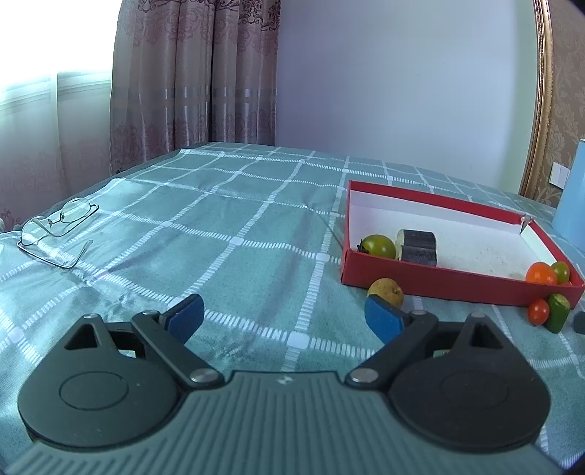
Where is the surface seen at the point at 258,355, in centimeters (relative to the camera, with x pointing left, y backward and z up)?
(1.6, -15.4, -7.5)

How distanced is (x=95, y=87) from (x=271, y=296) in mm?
938

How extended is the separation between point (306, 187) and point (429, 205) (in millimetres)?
189

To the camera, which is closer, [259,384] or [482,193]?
[259,384]

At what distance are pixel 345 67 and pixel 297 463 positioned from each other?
1.312 m

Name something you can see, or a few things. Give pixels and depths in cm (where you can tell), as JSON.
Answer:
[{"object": "yellow fruit", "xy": [385, 290]}, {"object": "red tray", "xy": [431, 279], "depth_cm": 19.6}]

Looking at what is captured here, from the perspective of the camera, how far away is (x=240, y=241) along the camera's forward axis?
0.895 ft

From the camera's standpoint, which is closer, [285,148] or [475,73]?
[285,148]

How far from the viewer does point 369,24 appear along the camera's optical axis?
0.907m

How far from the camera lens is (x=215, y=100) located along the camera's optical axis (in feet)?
3.147

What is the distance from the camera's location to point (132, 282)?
0.655 feet

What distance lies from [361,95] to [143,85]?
0.896m

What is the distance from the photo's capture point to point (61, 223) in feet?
0.891

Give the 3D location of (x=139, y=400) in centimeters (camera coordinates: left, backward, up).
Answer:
(3.3, -4.7, -3.8)

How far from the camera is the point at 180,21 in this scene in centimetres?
66.1

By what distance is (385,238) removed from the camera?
0.231 metres

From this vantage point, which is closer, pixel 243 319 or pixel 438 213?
pixel 243 319

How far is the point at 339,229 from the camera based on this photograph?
1.016 feet
